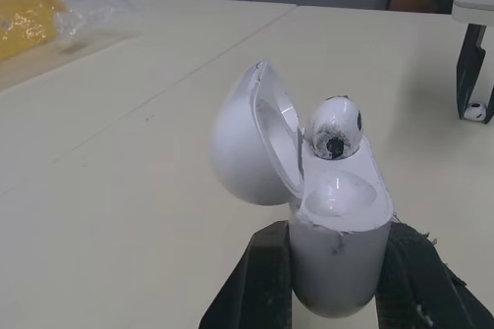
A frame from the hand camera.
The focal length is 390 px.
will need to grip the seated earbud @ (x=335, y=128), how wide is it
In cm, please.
Around 1.2 cm
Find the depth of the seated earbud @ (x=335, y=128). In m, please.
Around 0.081 m
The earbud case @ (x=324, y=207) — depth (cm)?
Around 7.3 cm
